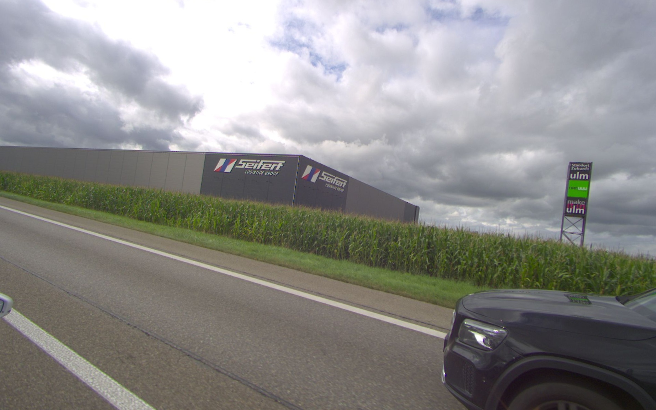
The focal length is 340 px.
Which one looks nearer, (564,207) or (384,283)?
(384,283)

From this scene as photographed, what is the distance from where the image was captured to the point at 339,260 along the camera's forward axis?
13290 mm

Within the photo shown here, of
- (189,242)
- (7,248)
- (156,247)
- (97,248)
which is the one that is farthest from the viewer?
(189,242)

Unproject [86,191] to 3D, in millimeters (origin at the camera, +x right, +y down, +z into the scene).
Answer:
(-17671, -1583, 24564)

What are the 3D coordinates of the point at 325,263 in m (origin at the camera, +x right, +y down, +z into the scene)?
(-0.13, 1.53, 10.87)

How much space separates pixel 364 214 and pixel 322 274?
872cm

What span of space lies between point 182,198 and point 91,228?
9746 mm

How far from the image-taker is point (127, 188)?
85.9 feet

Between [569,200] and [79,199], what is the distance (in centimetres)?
8526

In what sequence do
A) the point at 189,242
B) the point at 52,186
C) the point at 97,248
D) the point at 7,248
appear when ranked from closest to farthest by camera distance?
the point at 7,248 < the point at 97,248 < the point at 189,242 < the point at 52,186

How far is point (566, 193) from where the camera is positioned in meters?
73.6

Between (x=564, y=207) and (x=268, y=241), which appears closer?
(x=268, y=241)

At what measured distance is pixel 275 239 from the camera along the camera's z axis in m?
15.3

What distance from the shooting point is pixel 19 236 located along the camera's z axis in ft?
27.8

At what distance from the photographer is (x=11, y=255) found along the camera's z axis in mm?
6318

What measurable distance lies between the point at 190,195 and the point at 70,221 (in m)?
8.08

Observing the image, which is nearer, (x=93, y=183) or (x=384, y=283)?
(x=384, y=283)

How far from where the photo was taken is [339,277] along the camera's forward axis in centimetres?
875

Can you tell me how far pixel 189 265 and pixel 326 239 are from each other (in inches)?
343

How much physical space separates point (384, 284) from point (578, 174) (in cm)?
8334

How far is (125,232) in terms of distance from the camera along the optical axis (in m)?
12.4

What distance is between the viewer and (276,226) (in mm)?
16453

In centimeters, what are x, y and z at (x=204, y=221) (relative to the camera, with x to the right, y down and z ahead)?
(-670, 40, 1800)
